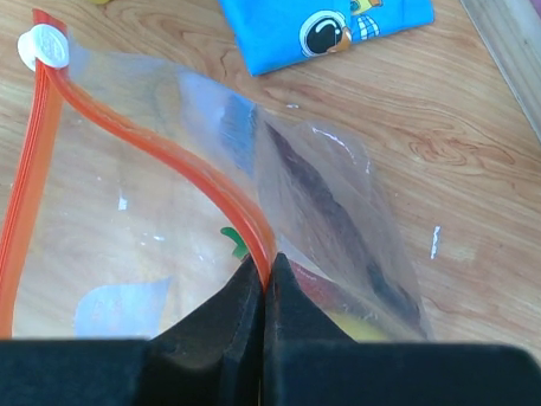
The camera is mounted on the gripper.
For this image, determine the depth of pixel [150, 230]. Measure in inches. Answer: 14.9 in.
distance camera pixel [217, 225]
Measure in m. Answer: 0.370 m.
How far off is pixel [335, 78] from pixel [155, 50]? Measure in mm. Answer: 151 mm.
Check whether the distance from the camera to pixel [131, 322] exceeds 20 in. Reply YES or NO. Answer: NO.
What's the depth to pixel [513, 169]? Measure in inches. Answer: 14.0 in.
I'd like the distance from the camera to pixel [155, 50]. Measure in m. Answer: 0.386 m.
